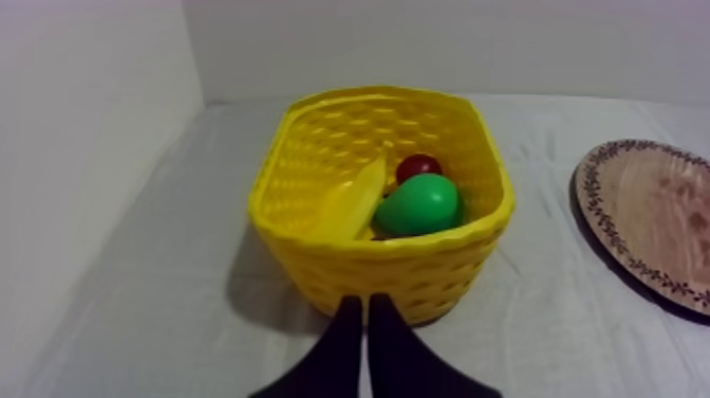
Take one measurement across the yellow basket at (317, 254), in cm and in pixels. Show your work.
Real size ≈ 17.7 cm
Edges: (253, 187), (510, 218)
Size in pixels = √((510 − 253)² + (218 − 187)²) = 259 px
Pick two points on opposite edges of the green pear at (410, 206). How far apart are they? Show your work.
Real size ≈ 7.8 cm
Edges: (374, 216), (458, 195)
Size in pixels = √((458 − 374)² + (216 − 195)²) = 87 px
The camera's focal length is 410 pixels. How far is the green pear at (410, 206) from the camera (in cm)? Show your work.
Distance = focal length × real size / size in pixels = 410 × 7.8 / 87 = 36.8 cm
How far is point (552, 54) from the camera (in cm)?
58.9
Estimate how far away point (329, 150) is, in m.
0.414
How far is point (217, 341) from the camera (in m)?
0.303
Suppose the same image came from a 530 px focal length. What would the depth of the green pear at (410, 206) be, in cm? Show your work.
Distance = focal length × real size / size in pixels = 530 × 7.8 / 87 = 47.5 cm
